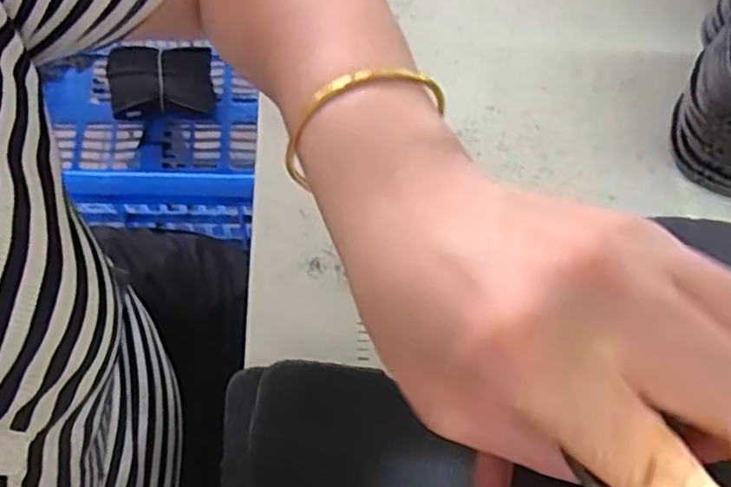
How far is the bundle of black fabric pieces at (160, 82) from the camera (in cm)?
101.7
